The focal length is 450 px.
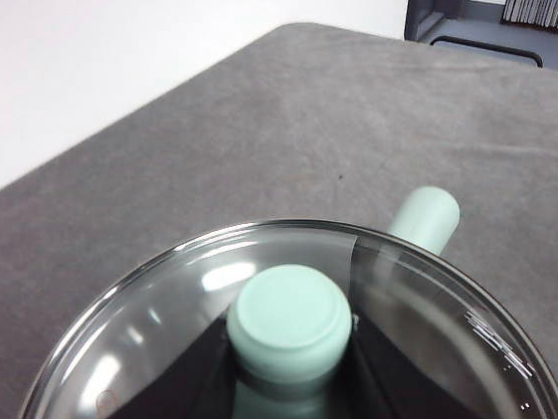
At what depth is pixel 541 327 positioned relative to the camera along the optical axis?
324mm

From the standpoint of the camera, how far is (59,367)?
0.15 meters

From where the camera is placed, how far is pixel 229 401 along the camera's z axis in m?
0.10

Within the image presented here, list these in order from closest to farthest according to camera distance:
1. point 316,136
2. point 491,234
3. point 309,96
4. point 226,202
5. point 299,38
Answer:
point 491,234 → point 226,202 → point 316,136 → point 309,96 → point 299,38

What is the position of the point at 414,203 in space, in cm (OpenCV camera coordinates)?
(7.5, -0.3, 25.0)

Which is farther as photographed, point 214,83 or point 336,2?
point 336,2

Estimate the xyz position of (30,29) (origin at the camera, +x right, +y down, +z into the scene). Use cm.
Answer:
(-23.8, -17.3, 44.3)

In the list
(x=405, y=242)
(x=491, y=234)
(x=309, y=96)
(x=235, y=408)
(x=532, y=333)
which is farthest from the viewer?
(x=309, y=96)

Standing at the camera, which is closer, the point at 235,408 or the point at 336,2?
the point at 235,408

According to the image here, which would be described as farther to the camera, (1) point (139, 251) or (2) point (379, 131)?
(2) point (379, 131)

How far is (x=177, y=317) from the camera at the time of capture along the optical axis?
174 mm

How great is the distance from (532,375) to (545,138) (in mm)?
448

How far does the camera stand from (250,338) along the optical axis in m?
0.10

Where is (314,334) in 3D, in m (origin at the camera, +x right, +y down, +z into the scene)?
(0.008, 0.028, 0.102)

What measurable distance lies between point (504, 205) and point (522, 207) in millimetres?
16

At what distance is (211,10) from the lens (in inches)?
25.18

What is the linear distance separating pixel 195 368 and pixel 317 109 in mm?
511

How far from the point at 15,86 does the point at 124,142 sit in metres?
0.12

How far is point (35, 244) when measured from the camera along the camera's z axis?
0.41 meters

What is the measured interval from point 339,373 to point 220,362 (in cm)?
3.3

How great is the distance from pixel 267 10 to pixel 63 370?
27.99 inches

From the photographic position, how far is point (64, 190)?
0.46 m

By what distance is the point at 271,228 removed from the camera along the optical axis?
0.20m
